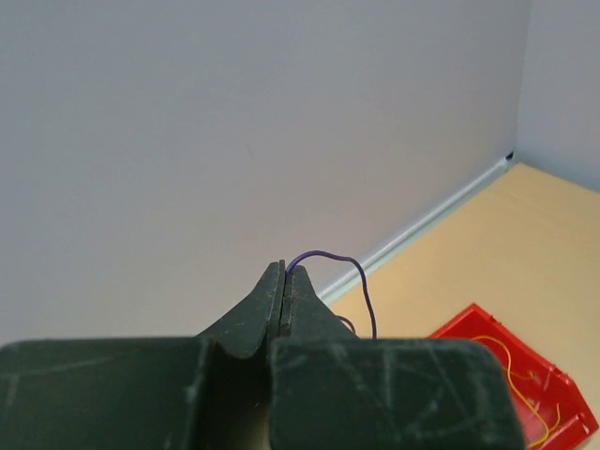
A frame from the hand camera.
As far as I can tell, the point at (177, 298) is fifty-three centimetres from the camera.
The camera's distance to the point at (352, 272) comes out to seventy centimetres.
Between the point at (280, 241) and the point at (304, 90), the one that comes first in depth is the point at (304, 90).
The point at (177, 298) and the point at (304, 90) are thirty-four centimetres apart.
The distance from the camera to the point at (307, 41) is forty-four centimetres.
